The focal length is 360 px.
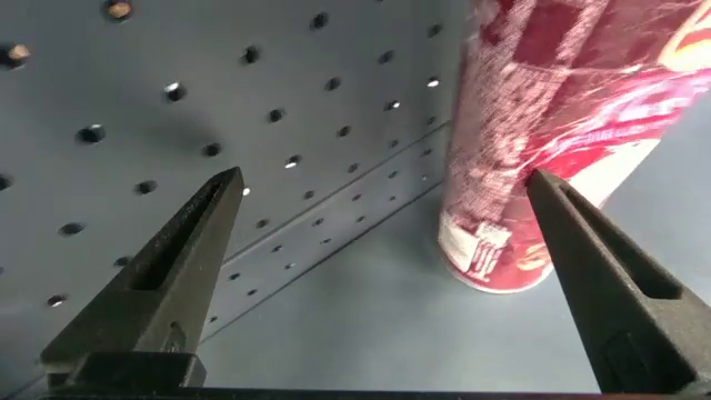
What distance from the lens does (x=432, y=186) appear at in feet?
0.779

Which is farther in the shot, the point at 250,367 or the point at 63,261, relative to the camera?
the point at 250,367

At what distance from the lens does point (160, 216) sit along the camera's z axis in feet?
0.426

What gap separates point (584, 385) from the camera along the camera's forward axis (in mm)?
173

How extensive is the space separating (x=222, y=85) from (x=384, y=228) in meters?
0.141

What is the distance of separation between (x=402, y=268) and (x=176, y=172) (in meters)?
0.134

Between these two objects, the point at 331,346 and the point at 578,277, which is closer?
the point at 578,277

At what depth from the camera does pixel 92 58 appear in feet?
0.283

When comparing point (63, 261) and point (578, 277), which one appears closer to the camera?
point (578, 277)

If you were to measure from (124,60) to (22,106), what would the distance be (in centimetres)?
2.5

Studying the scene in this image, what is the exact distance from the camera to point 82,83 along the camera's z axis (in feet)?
0.291

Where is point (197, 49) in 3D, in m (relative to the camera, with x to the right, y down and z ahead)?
(-0.043, -0.042, 0.099)

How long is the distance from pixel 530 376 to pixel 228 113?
180 mm

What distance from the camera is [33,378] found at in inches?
5.77

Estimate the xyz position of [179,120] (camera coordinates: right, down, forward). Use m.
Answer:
(-0.053, -0.025, 0.110)

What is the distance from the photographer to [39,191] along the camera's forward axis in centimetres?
10.0

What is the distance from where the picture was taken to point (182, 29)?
3.66 inches
